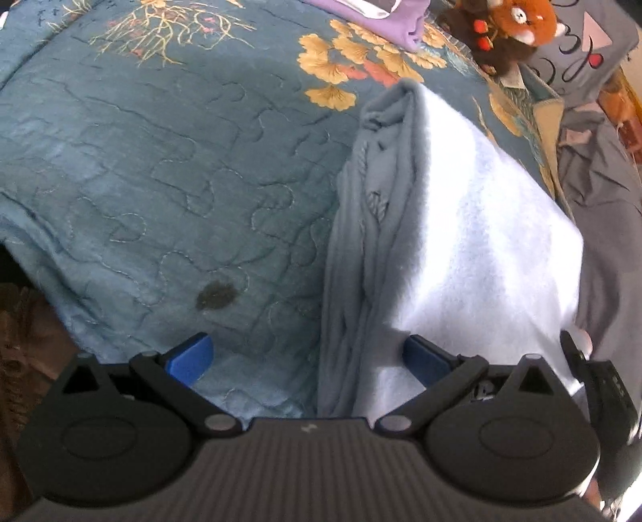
If you measured straight from pixel x=329, y=15 to pixel x=547, y=122 with a ruler, what would you get? Give it in inches. No need to be exact. Tell me briefly. Answer: Looks like 22 in.
If you measured straight from pixel x=277, y=183 to pixel x=184, y=110 with a ruler, what would you get? Give it in inches. No need to be exact. Tell me briefly. Answer: Looks like 4 in.
If you measured straight from pixel x=322, y=357 to pixel x=279, y=279 with a ruler, what would you get? Give it in inches. No need to be exact. Tell me briefly. Answer: Looks like 2 in.
How far is pixel x=322, y=357 from where the picture was taken? Give it in inches. No need to be exact. Tell me briefly. Answer: Its depth is about 7 in.
Tell which is farther away: pixel x=329, y=15 or pixel x=547, y=122. Tell me briefly. Answer: Farther: pixel x=547, y=122
quick q: pixel x=184, y=110 farther from cam than pixel x=103, y=349? Write 1 for yes and 0 for no. Answer: 1
Quick one: depth of pixel x=279, y=279? Give it in inches. No need to be exact. Tell me briefly. Answer: Looks like 7 in.
